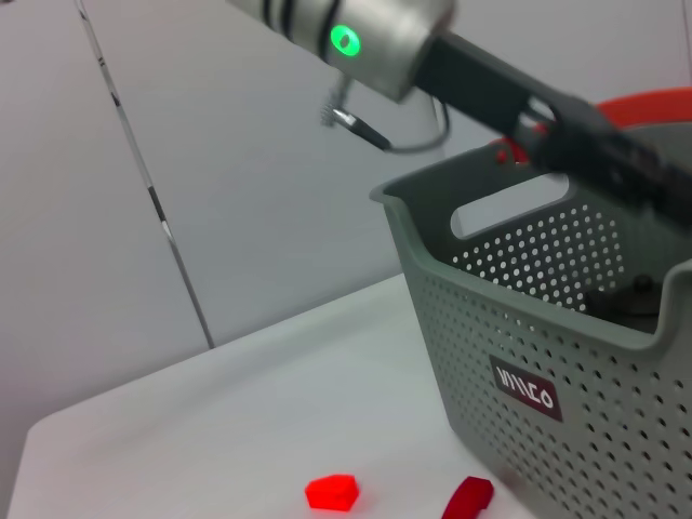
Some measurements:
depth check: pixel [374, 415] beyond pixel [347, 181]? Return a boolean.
False
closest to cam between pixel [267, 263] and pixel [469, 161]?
pixel [469, 161]
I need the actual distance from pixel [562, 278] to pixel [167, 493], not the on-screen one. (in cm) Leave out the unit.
37.6
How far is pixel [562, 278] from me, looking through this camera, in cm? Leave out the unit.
55.0
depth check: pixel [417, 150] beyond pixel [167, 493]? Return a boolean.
True
